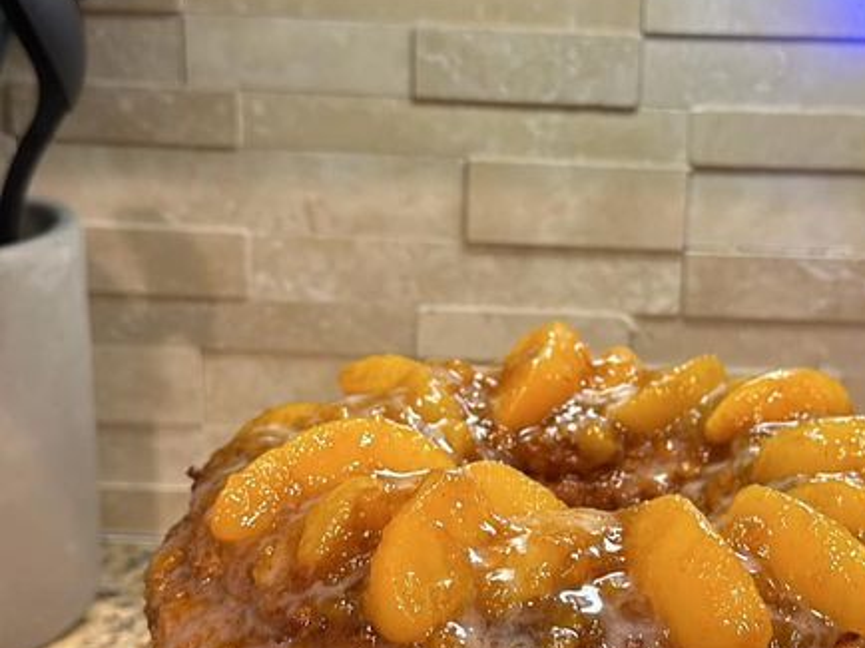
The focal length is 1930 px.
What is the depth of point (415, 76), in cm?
81.3
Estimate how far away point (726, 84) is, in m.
0.817
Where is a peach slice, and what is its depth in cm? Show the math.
Location: (315, 471)
Opposite edges: (210, 511), (419, 433)
Span in the image = √((419 − 210)² + (511 − 433)²) = 223 px
Physical span ≈ 6.9 cm
Depth = focal length × physical span / span in the image = 1930 × 6.9 / 223 = 59.7 cm
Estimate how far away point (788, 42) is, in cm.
81.3
